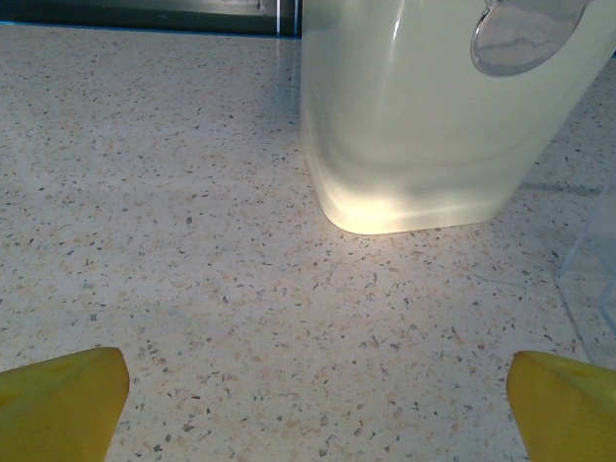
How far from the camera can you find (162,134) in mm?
268

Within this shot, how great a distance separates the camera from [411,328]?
0.601 feet

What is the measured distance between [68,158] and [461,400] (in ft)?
0.866

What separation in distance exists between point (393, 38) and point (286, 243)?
0.115 m

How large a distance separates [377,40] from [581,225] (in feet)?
0.615

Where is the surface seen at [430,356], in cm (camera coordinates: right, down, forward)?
(5.6, 5.7, 17.4)

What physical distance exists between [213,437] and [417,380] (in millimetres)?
88

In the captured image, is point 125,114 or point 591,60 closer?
point 591,60

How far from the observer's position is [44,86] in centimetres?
29.9

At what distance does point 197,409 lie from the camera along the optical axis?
154mm

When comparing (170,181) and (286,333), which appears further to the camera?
(170,181)

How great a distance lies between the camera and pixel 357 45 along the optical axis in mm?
145

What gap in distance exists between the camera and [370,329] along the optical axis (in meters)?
0.181

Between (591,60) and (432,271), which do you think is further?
(432,271)

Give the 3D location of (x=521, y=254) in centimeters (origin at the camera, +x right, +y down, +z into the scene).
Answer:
(12.3, 1.4, 21.8)

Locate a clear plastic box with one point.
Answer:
(597, 272)

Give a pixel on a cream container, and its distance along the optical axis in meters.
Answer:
[429, 124], 0.164 meters

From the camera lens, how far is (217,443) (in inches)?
5.76

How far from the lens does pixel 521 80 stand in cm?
15.3
